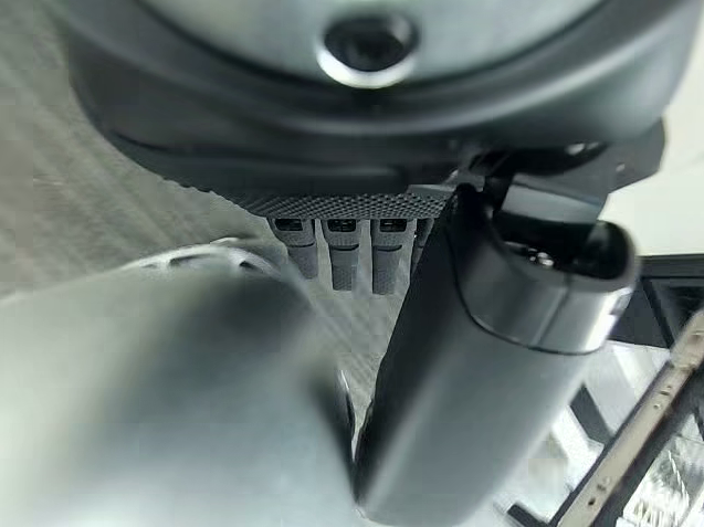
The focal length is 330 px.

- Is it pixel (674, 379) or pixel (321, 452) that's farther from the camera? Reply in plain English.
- As for pixel (674, 379) and pixel (321, 452), the farther away is pixel (674, 379).
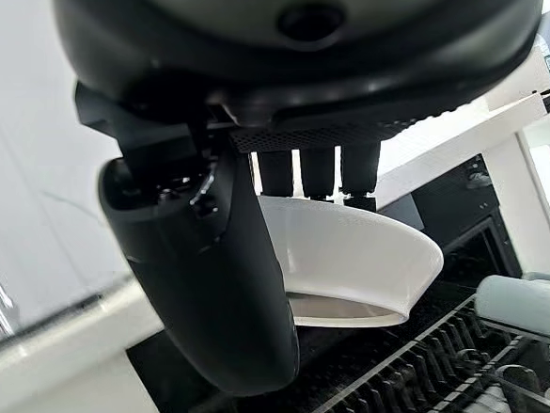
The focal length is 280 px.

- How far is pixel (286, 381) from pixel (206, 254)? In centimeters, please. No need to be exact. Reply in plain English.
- Going straight from pixel (286, 381) to pixel (206, 254) covers 6 centimetres.
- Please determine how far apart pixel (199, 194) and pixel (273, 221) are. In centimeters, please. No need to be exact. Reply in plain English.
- Measured point to point, pixel (199, 194) and pixel (273, 221) are 6 centimetres apart.
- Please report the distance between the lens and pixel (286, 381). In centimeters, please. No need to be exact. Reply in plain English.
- From the viewpoint of this photo, pixel (286, 381) is 9 centimetres away.
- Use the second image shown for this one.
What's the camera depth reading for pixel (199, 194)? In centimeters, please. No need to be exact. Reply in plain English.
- Pixel (199, 194) lies at roughly 6 centimetres from the camera.
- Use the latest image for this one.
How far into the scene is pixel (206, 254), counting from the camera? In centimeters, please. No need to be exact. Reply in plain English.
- The camera depth at pixel (206, 254) is 6 centimetres.
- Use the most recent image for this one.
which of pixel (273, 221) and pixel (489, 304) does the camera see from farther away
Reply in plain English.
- Of pixel (273, 221) and pixel (489, 304), the more distant from the viewpoint is pixel (489, 304).
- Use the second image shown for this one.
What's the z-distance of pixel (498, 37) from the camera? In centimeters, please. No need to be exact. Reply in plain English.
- The estimated depth of pixel (498, 37) from the camera is 5 centimetres.
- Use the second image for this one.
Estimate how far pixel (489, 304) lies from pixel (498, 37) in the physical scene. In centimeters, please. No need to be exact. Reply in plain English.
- Going straight from pixel (498, 37) to pixel (489, 304) covers 47 centimetres.
